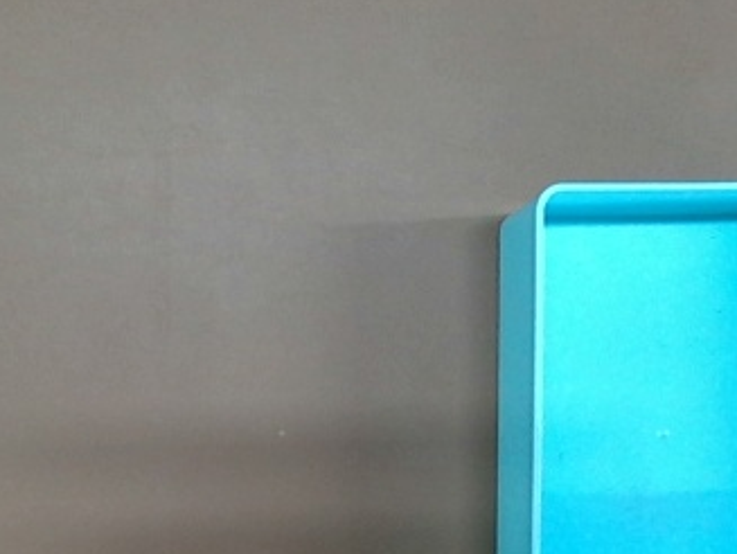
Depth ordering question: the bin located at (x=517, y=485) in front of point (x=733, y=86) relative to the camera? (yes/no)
yes
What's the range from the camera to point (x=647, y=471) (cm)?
Somewhere near 61.1 cm.
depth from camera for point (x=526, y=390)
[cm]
52.2 cm.
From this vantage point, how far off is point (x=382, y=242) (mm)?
Around 588 mm.
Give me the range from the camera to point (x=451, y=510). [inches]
It's roughly 23.3 in from the lens.
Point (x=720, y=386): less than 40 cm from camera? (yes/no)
no
